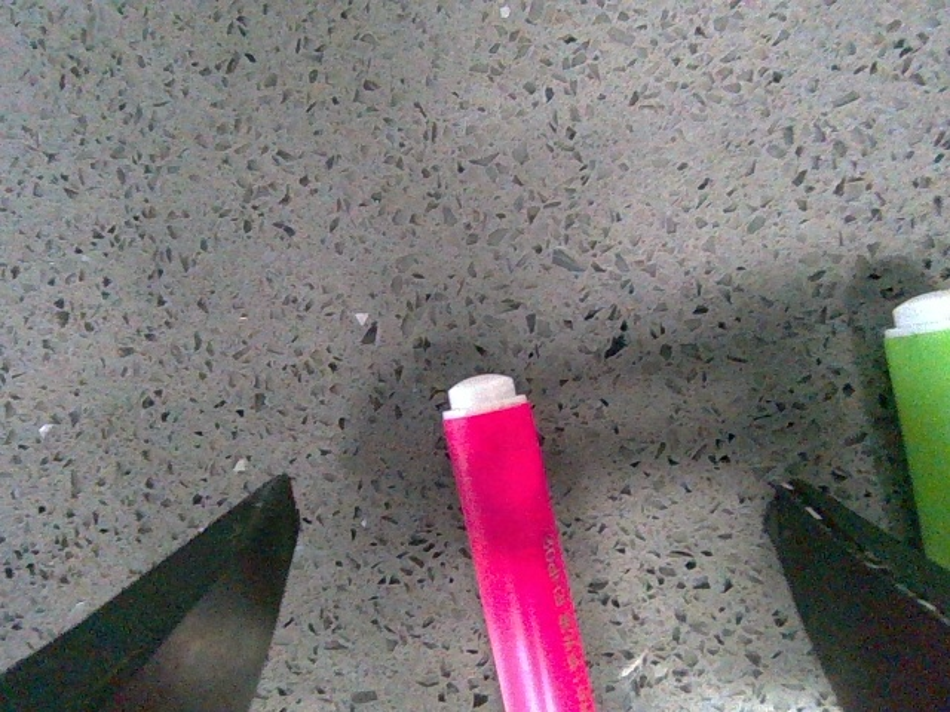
Is moving up or moving down in the wrist cam view what aims the gripper at the green marker seen at (928, 430)?
Answer:
up
How far must the fingertips go to be at the pink pen seen at (515, 549)?
Answer:
10 mm
What lateral offset do the fingertips have to make up to be aligned with the green marker seen at (928, 430)?
Answer:
right by 64 mm
